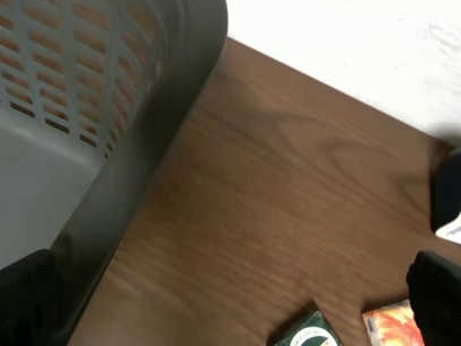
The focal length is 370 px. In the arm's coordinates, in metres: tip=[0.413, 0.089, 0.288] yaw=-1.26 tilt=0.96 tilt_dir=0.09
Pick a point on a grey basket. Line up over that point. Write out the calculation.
Grey basket: at (29, 32)
Spot straight below the gripper: (136, 311)
Offset right in the picture ≈ -0.105 m
Offset up in the picture ≈ 0.167 m
Picture right, in the arm's axes = (cos(yaw), sin(yaw)) = (cos(-1.26), sin(-1.26)) = (0.306, -0.952)
Picture up, in the arm's axes = (-sin(yaw), cos(yaw)) = (0.952, 0.306)
Move = offset right * picture right + offset up * picture up = -0.105 * (0.306, -0.952) + 0.167 * (0.952, 0.306) = (0.127, 0.151) m
New position = tip + move = (0.413, 0.089) + (0.127, 0.151) = (0.540, 0.240) m
Length of the move = sqrt(0.127^2 + 0.151^2) = 0.197 m
Already lined up (within 0.02 m)? 0.197 >= 0.02, so no
